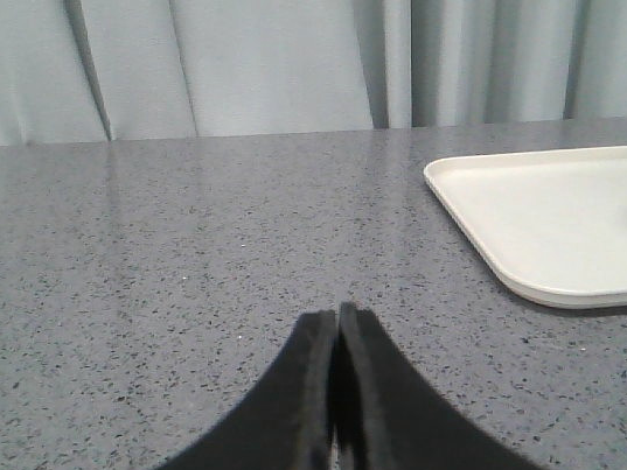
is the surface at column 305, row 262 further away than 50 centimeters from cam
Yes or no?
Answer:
no
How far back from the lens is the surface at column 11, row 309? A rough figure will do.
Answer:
It's roughly 30 centimeters from the lens.
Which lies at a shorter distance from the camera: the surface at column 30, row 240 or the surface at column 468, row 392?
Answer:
The surface at column 468, row 392, it seems.
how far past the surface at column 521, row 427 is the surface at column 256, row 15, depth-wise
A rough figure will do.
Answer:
Looks like 35 centimeters.
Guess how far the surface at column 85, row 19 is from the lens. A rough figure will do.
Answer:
It's about 55 centimeters away.
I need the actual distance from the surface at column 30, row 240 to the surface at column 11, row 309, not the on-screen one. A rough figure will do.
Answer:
They're about 9 centimeters apart.
